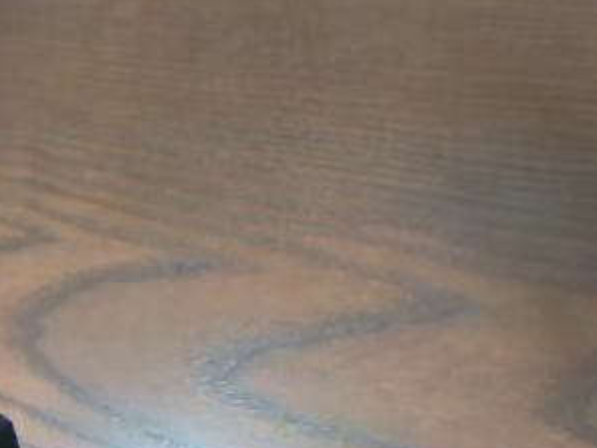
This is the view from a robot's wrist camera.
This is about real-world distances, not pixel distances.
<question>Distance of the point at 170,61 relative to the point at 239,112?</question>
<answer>Somewhere around 4.7 centimeters.</answer>
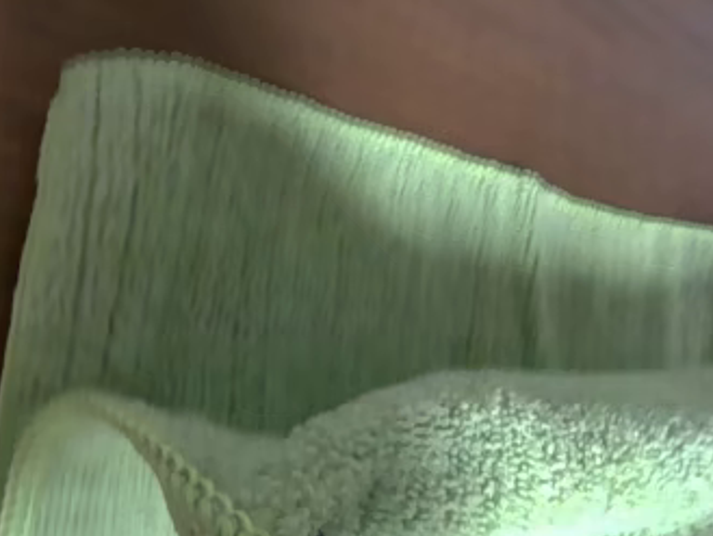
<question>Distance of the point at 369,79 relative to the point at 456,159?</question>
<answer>Somewhere around 3.7 centimeters.</answer>
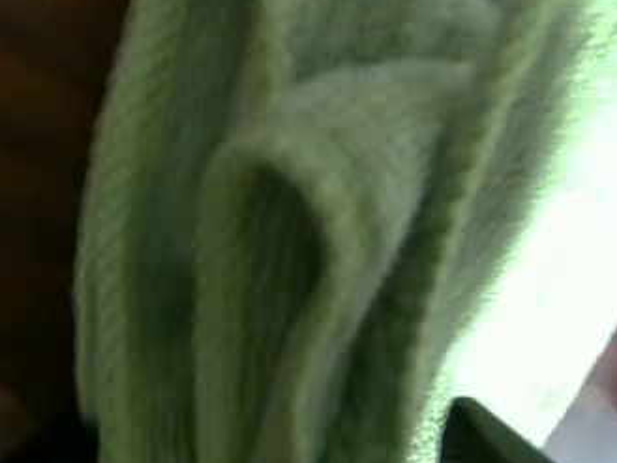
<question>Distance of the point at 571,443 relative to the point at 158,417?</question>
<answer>Somewhere around 34.8 centimeters.</answer>
